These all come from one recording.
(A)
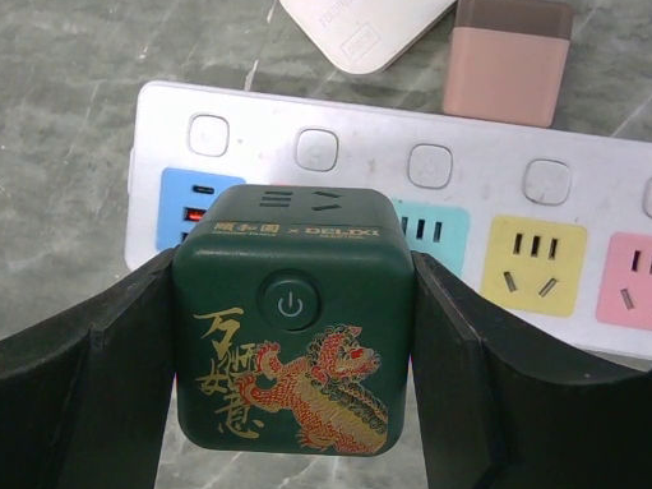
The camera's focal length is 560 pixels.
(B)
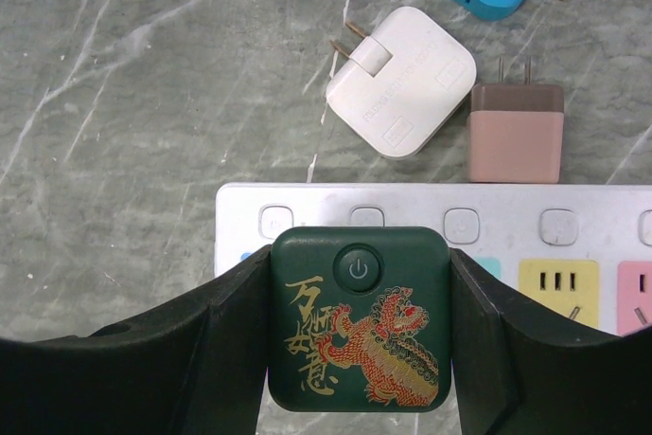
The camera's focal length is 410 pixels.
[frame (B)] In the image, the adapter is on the right.
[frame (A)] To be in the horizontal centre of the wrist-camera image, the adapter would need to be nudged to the left.
